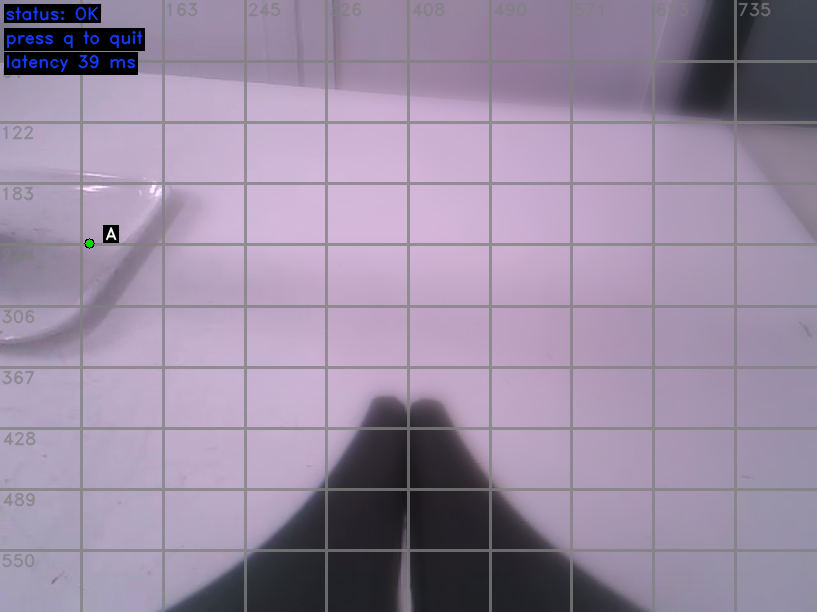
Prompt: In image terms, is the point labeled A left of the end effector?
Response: yes

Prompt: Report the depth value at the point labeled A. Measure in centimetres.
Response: 43.7 centimetres

